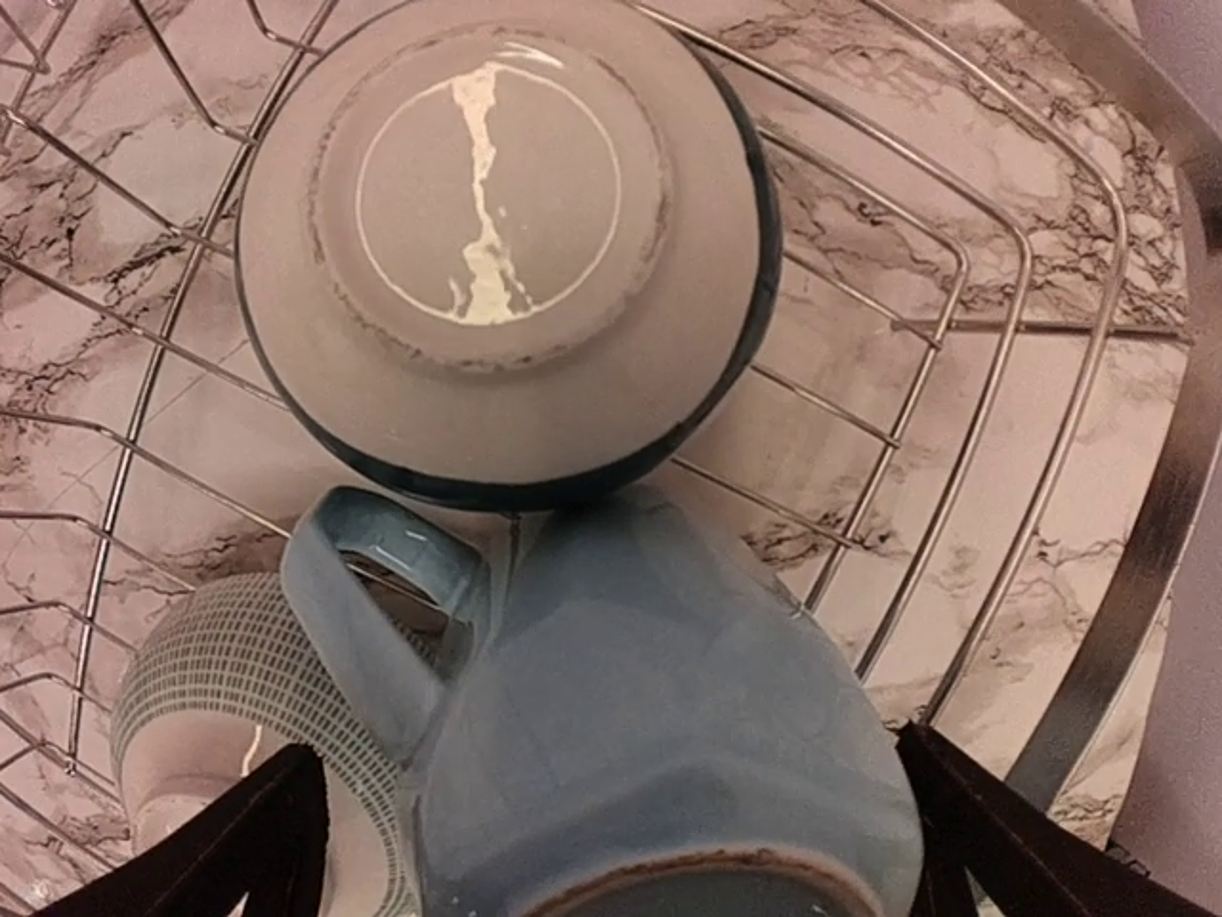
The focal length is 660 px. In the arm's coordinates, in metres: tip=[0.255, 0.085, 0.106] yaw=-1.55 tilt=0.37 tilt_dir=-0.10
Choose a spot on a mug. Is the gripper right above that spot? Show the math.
Mug: pixel (634, 734)
Spot straight below the gripper: (583, 601)
Error right in the image ≈ 0.002 m
Error up in the image ≈ 0.025 m (as if seen from straight overhead; perspective puts the point's pixel below the landing spot)
Image right, in the arm's axes = (cos(yaw), sin(yaw)) = (cos(-1.55), sin(-1.55)) = (0.021, -1.000)
Image up, in the arm's axes = (-sin(yaw), cos(yaw)) = (1.000, 0.021)
Move = error right * image right + error up * image up = 0.002 * (0.021, -1.000) + 0.025 * (1.000, 0.021) = (0.025, -0.001) m
Goal = tip + move = (0.255, 0.085) + (0.025, -0.001) = (0.280, 0.084) m
Distance to move = sqrt(0.025^2 + (-0.001)^2) = 0.025 m
Lined up (within 0.02 m)? 0.025 >= 0.02, so no
